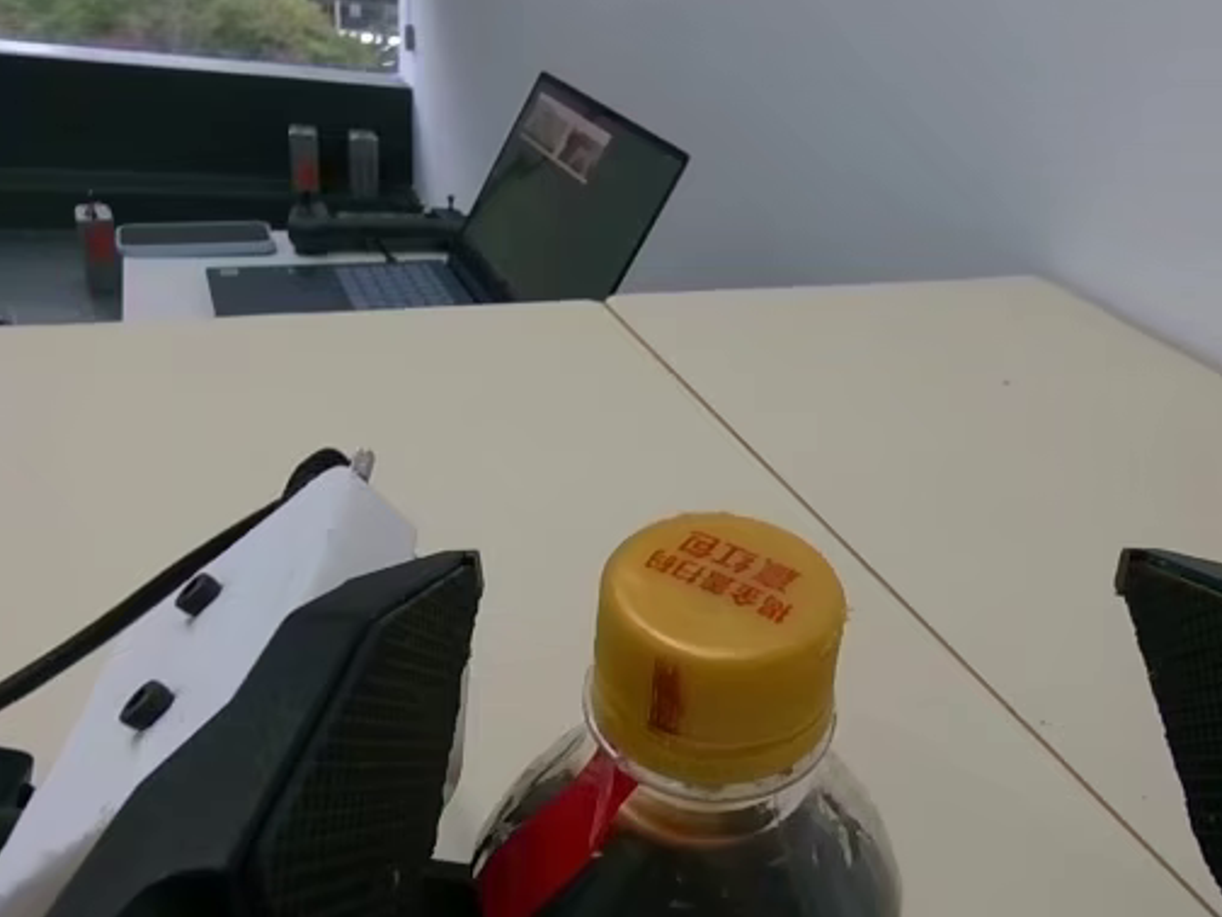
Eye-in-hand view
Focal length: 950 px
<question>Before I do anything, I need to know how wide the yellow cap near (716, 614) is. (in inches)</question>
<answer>1.0 inches</answer>
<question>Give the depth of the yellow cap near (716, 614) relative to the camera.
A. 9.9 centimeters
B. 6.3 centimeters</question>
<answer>A</answer>
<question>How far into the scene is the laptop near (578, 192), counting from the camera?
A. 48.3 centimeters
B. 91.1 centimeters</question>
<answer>B</answer>
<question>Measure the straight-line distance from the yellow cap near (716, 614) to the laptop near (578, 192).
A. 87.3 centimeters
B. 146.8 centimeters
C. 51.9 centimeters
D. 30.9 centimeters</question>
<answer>A</answer>
